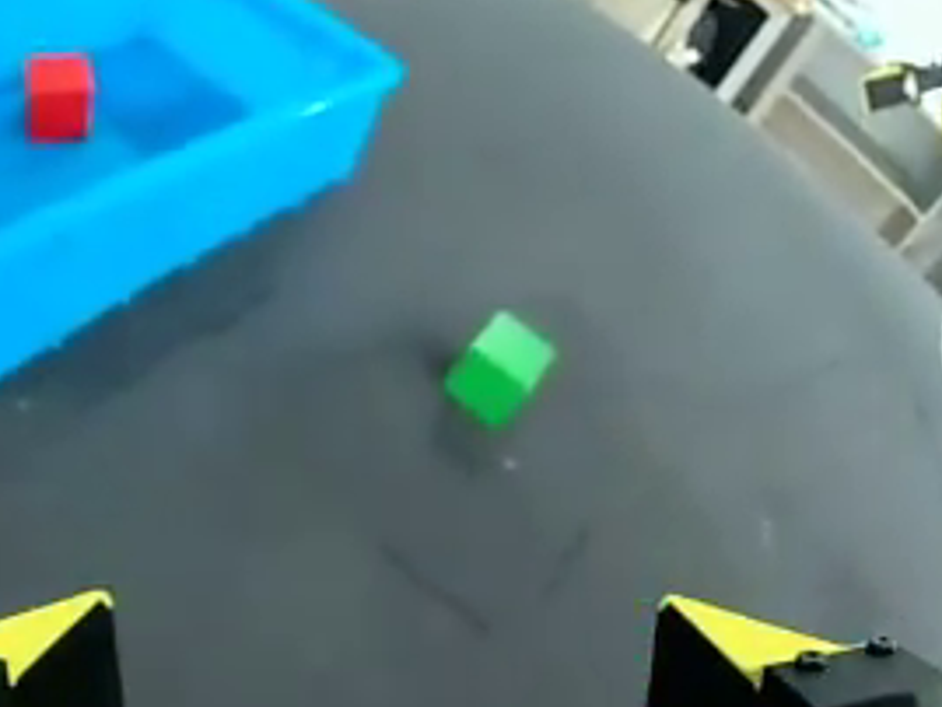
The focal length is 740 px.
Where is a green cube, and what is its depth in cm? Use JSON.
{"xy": [495, 365], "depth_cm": 28.9}
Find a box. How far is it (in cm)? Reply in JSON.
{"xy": [113, 229], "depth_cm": 23.1}
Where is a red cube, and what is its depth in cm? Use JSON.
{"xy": [57, 99], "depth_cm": 29.2}
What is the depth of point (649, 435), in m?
0.341
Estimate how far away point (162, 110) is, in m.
0.353
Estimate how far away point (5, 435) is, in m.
0.221
